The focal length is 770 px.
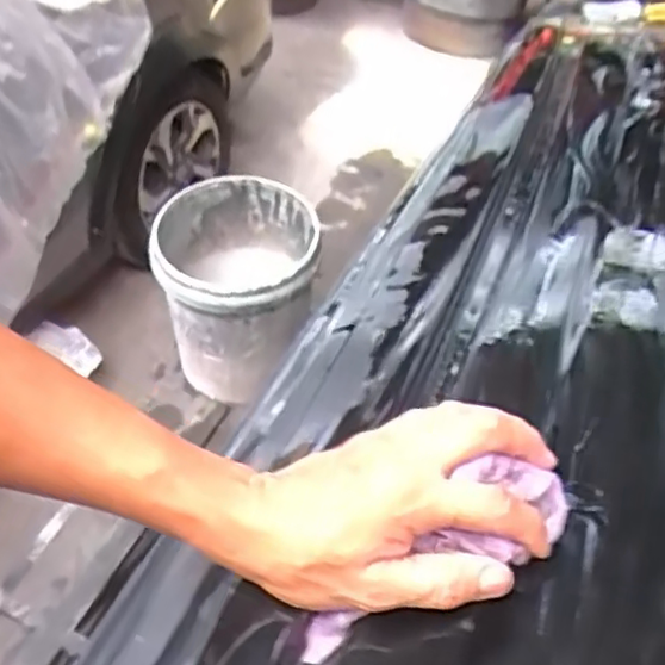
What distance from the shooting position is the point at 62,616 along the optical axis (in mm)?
1270

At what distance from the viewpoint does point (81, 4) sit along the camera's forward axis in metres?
1.78

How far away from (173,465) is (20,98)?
1.40m

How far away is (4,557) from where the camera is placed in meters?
1.78

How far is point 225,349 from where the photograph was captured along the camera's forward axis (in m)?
1.37

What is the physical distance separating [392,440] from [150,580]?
38.00 inches

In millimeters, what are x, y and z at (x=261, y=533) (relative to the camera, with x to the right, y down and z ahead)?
(-34, 97, 370)

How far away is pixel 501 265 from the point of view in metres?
0.58

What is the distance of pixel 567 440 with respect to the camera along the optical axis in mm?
437

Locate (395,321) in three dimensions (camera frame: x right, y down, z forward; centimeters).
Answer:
(4.3, -0.8, 53.4)

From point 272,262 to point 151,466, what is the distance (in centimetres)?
121.1

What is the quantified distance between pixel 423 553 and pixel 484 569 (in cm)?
2.9

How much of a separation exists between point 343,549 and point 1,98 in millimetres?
1473

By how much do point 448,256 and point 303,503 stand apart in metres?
0.27

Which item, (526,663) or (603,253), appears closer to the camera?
(526,663)

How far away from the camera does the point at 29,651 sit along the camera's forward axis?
4.048 feet

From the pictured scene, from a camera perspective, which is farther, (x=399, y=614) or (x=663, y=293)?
(x=663, y=293)

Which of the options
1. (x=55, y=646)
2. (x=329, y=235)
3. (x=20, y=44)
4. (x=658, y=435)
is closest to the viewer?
(x=658, y=435)

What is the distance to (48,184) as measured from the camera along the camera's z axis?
5.665ft

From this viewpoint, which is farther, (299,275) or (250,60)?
(250,60)

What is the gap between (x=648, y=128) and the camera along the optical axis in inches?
27.20

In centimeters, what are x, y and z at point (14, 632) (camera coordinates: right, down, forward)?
(-69.2, 65.4, 165.1)

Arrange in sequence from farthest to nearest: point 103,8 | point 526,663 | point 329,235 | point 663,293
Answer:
1. point 329,235
2. point 103,8
3. point 663,293
4. point 526,663
